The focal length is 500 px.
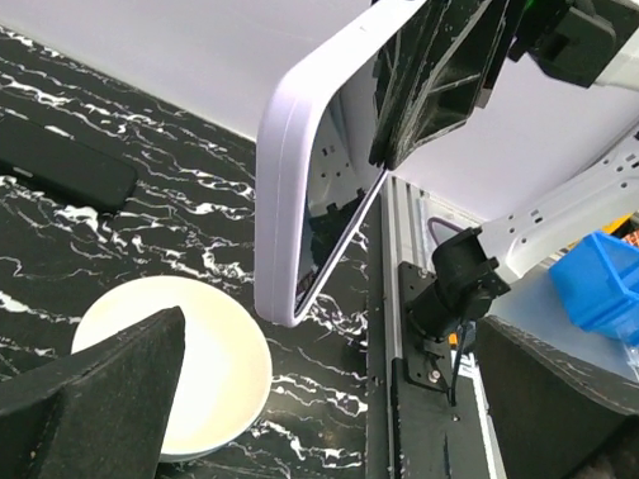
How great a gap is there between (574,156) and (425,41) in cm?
75.3

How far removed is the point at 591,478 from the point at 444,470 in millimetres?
488

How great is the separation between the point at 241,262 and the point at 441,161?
0.439m

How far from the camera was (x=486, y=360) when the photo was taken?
139 mm

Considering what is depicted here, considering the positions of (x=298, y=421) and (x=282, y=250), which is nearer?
(x=282, y=250)

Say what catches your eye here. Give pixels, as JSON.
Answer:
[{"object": "case", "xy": [306, 195]}]

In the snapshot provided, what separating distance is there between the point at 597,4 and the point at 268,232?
0.299m

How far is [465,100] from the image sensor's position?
0.808 ft

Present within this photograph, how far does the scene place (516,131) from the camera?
2.657 feet

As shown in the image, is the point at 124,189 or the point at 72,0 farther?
the point at 72,0

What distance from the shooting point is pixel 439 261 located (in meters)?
0.585

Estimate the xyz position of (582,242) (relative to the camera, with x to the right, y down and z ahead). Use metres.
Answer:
(0.461, 0.005, 0.846)

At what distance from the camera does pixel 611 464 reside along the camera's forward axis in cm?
7.6

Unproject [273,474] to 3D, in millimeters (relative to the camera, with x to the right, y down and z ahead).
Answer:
(-41, 211, 434)

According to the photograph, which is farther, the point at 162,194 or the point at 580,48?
the point at 162,194

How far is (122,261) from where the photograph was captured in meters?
0.510

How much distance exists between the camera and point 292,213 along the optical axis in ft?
0.367

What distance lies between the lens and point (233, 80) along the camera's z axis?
774 mm
